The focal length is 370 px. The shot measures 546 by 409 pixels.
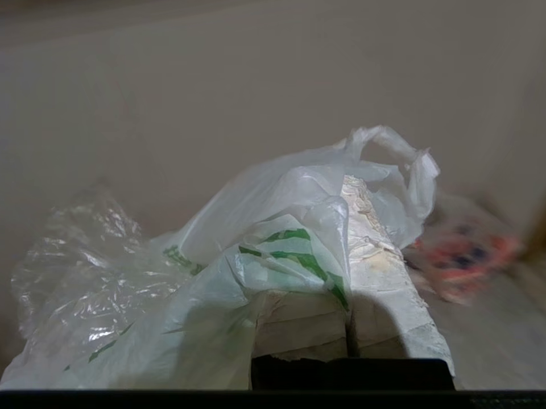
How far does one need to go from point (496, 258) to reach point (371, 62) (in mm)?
662

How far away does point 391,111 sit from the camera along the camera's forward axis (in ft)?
2.75

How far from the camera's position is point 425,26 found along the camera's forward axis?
2.396 feet

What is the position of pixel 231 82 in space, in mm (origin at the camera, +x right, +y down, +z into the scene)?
(-76, -225, 683)

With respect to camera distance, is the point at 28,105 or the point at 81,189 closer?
the point at 28,105

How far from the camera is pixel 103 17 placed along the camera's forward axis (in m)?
0.56

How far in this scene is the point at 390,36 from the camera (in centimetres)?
72.2

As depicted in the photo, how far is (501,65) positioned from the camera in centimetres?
85.8

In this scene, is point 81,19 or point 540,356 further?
point 540,356

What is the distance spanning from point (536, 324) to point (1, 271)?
4.413 feet

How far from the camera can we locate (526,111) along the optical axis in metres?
0.91

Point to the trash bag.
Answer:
[274,228]

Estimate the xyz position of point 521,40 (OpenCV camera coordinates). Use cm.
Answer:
(58.8, -38.9, 82.9)

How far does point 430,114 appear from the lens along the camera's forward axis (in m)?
0.89

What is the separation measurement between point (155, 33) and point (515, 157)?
37.58 inches

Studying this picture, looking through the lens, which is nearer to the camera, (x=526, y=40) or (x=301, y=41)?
(x=301, y=41)

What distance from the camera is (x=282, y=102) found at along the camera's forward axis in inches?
29.21

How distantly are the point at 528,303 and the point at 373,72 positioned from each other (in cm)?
84.6
